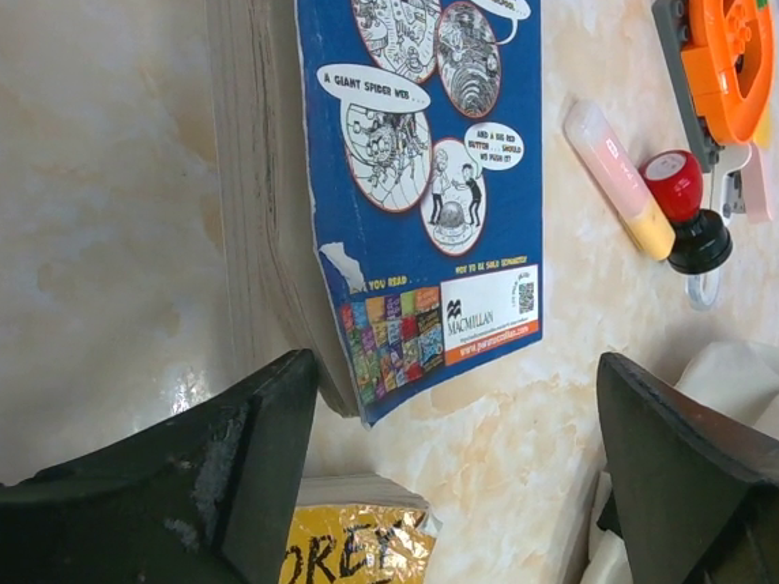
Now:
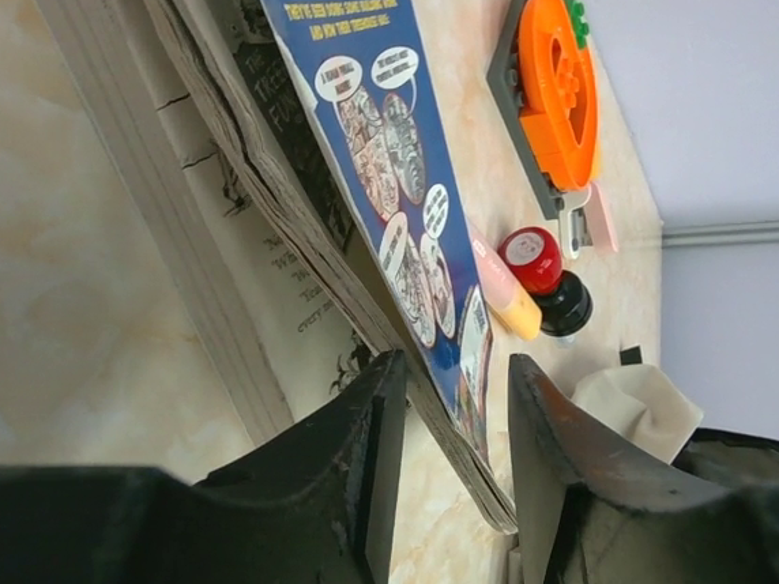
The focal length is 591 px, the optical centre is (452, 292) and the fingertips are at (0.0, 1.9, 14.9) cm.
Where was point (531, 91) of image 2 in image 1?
[696, 26]
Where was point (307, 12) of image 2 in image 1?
out of view
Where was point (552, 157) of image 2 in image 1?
[710, 98]
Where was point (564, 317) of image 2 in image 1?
[697, 251]
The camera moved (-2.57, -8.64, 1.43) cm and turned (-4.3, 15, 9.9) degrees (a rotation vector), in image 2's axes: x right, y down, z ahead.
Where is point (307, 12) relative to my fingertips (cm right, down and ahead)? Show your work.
Match in image 1: out of view, so can't triangulate
Estimated depth ≈ 14.2 cm
Right of the camera = (x − centre x) × depth ÷ focal length = (307 − 452) × 14.2 ÷ 591 = -3.5 cm
Down from the camera = (y − centre y) × depth ÷ focal length = (12 − 292) × 14.2 ÷ 591 = -6.7 cm
From the fingertips = (right, down, depth) − fingertips = (-3.5, -6.7, 14.2) − (0.0, 1.9, 14.9) = (-3.5, -8.6, -0.7) cm
Between the fingers? no
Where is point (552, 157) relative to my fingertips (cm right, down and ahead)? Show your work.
Match in image 1: (710, 98)
Lens distortion: small
Without the rotation = (710, 98) rotated by (4.3, -15, -9.9) degrees = (508, 35)
Shift in y = 35 − 157 = -122 px
Pixels from centre = 35 − 292 = -257 px
Depth = (focal length × move down − pixels from centre × move ahead) ÷ shift = (591 × (-8.64) − (-257) × 1.43) ÷ (-122) = (-5106.24 − (-367.51)) ÷ (-122) = -4738.73 ÷ (-122) = 38.8 cm
Right of the camera = (x − centre x) × depth ÷ focal length = (552 − 452) × 38.8 ÷ 591 = 6.6 cm
Down from the camera = (y − centre y) × depth ÷ focal length = (157 − 292) × 38.8 ÷ 591 = -8.9 cm
From the fingertips = (right, down, depth) − fingertips = (6.6, -8.9, 38.8) − (0.0, 1.9, 14.9) = (6.6, -10.8, 23.9) cm
Between the fingers? no
